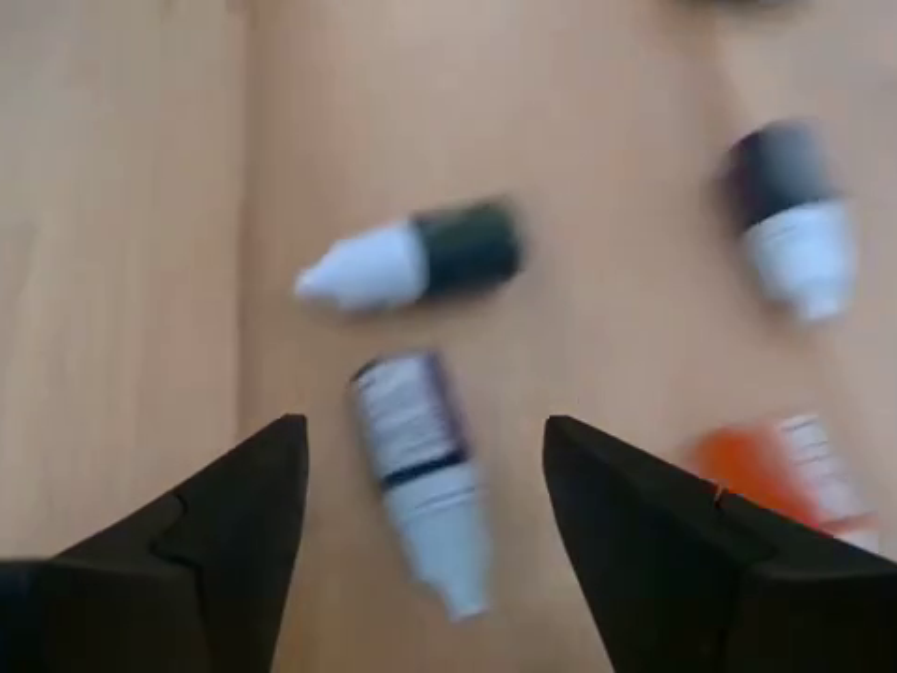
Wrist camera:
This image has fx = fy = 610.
[request] Please tell me how far I should go up or down in the end effector's frame to center on the orange bottle at pixel (770, 460).
[reply] 0.7cm down
[request] Left or right of the claw is the orange bottle at pixel (770, 460)?
[reply] right
